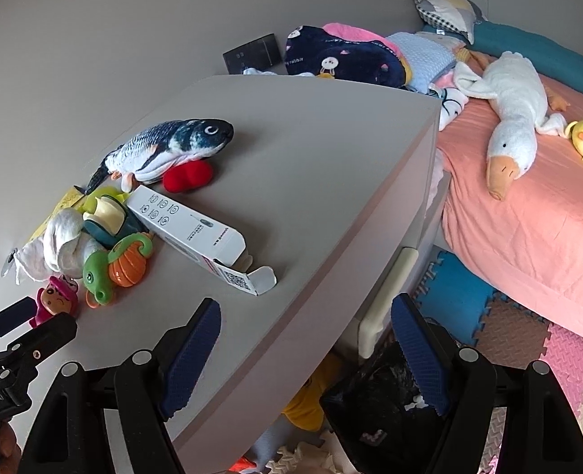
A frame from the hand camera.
the point at (278,299) distance from viewpoint: 0.169 meters.
sensor-to-point at (516,203) distance: 0.524 meters.
Distance (the point at (386,26), the point at (166,130)): 1.255 meters.
distance from the point at (278,299) to the point at (516,203): 0.685 meters.
